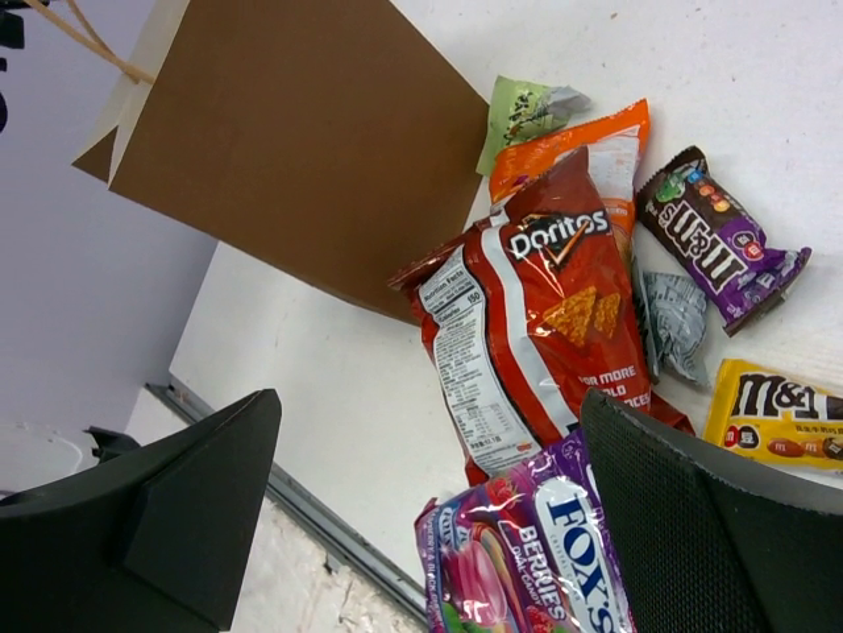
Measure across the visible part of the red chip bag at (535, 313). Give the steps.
Actual size ≈ 14.3 cm
Edge pixels: (431, 355), (627, 277)
Apparent size = √((627 - 431)² + (355 - 277)²) = 211 px
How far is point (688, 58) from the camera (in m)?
0.376
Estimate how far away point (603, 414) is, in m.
0.128
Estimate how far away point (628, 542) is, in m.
0.112
